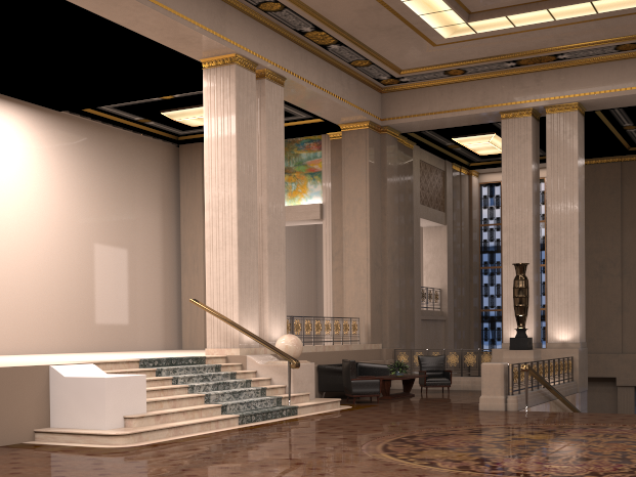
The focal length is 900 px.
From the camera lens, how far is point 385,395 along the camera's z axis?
18000 mm

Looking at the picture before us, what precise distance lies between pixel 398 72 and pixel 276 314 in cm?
689

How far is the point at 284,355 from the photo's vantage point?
14918 mm

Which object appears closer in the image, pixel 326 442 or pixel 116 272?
pixel 326 442

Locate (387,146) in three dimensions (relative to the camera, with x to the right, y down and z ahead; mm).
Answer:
(1694, -2194, 22281)

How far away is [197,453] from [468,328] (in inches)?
736

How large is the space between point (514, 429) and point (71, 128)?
43.1ft

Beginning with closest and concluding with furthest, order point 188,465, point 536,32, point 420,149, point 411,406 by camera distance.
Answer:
point 188,465
point 411,406
point 536,32
point 420,149

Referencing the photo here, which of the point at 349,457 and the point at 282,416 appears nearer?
the point at 349,457

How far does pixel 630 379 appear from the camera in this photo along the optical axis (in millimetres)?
25039

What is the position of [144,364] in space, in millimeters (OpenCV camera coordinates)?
(-2727, 1990, 14142)

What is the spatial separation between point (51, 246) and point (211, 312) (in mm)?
6083

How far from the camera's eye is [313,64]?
19.2 meters

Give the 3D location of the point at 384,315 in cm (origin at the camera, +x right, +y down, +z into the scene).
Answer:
(162, 188, 2184)

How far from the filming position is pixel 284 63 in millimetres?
18040

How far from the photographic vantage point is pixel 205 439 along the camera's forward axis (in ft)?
37.1

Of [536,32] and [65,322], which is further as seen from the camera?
[65,322]

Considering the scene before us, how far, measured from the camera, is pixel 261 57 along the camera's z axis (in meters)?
17.3

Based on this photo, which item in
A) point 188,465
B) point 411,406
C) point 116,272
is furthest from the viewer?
point 116,272

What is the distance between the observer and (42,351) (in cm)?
1957

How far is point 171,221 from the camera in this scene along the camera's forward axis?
24.0 meters

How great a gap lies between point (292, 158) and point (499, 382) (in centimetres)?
1027

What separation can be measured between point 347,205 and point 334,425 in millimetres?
9553
